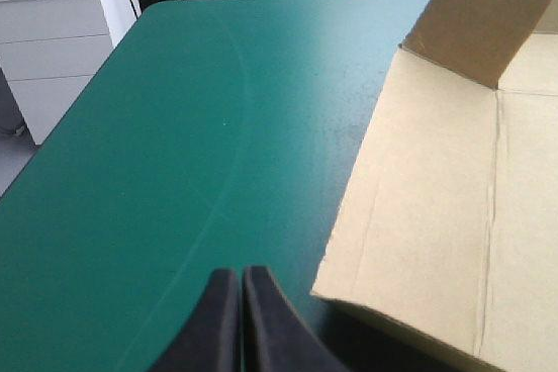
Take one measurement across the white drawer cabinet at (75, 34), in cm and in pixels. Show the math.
Actual size ≈ 54.1 cm
Opposite edges: (1, 68), (138, 7)
Size in pixels = sqrt((138 - 1)^2 + (68 - 7)^2) = 150 px
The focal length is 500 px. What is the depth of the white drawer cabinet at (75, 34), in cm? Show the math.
Depth = focal length * actual size / size in pixels = 500 * 54.1 / 150 = 180.3 cm
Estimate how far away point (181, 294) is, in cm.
33.2
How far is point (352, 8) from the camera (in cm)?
66.2
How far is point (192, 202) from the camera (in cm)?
40.2
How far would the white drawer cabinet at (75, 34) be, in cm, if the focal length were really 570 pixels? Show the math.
Depth = focal length * actual size / size in pixels = 570 * 54.1 / 150 = 205.6 cm
